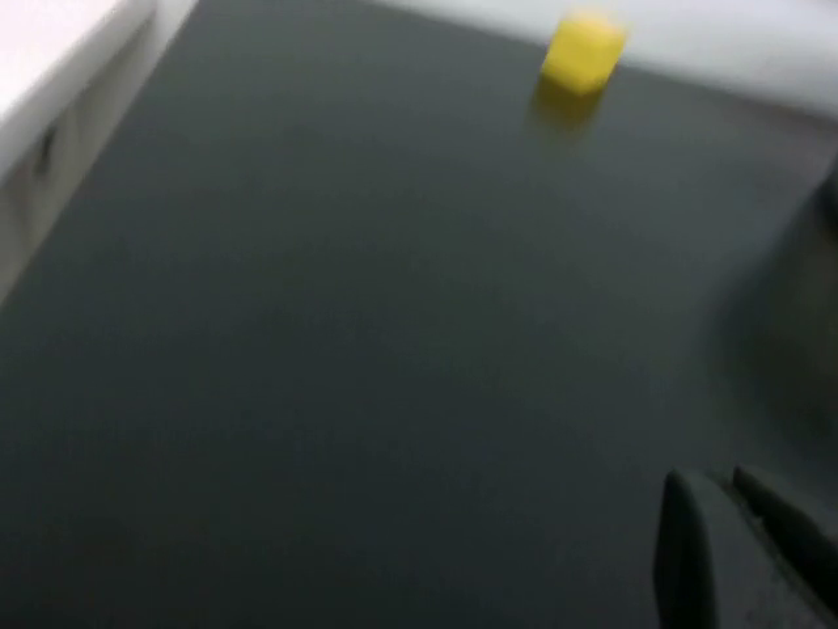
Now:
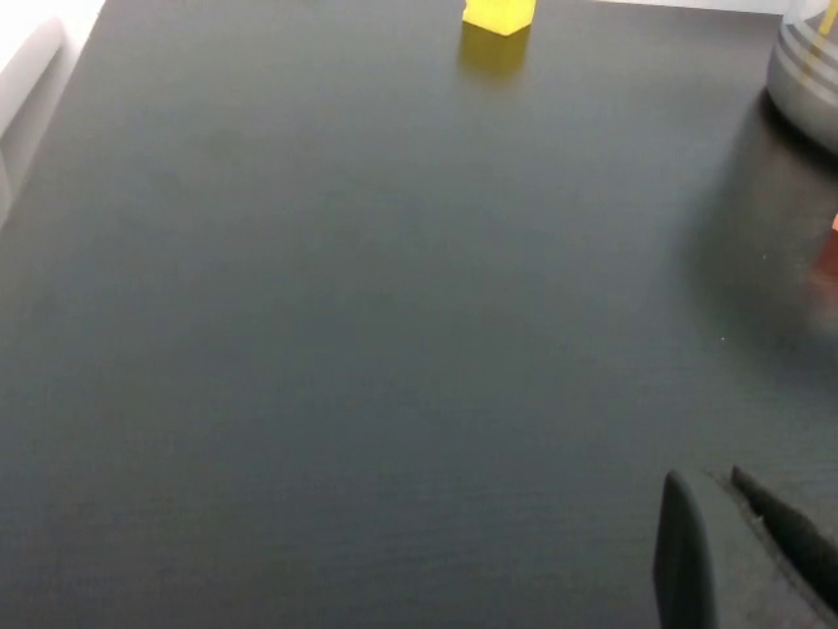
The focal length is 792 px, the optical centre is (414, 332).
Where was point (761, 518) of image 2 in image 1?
on the gripper
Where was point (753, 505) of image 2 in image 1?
on the gripper
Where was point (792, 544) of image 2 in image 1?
on the gripper
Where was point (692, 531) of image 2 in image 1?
on the gripper
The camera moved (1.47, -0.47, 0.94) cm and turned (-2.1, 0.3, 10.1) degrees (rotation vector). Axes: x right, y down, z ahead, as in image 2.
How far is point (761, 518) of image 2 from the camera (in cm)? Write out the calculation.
Same point in image 1: it moves with the camera, so can't triangulate
Estimated depth ≈ 9.4 cm
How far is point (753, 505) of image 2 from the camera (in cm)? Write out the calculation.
Same point in image 1: it moves with the camera, so can't triangulate
Estimated depth ≈ 9.8 cm
